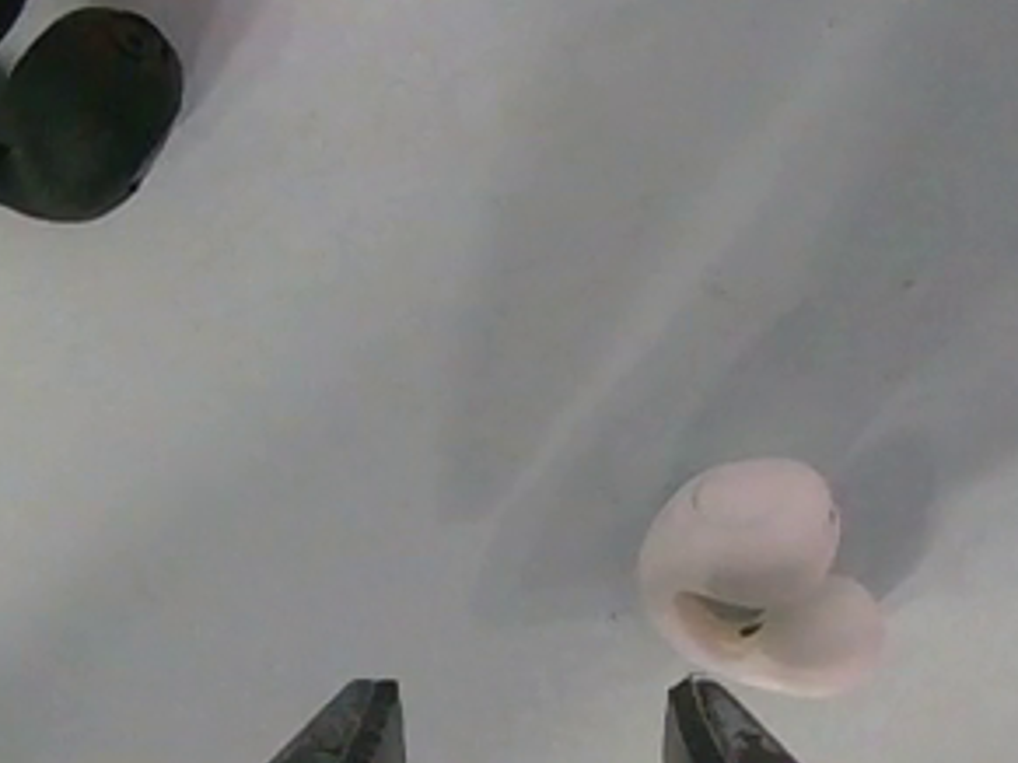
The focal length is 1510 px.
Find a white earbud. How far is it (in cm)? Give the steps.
Pixel: (767, 617)
Opposite edges: (706, 475), (797, 695)
Size in the image = √((797 − 706)² + (695 − 475)²) = 238 px
Physical size ≈ 2.6 cm
Depth = focal length × physical size / size in the image = 1510 × 2.6 / 238 = 16.5 cm
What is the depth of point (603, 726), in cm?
16.9
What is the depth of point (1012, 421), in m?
0.153
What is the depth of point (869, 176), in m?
0.140
